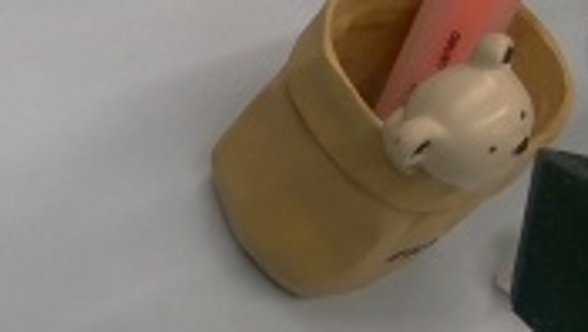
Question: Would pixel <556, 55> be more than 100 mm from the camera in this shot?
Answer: Yes.

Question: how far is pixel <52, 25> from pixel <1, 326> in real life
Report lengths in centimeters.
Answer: Just about 11.2 cm.

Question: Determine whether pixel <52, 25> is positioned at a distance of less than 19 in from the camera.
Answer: Yes.

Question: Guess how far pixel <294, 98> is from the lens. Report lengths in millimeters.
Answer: It's about 196 mm away.

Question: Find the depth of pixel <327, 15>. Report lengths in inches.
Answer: Looks like 7.5 in.

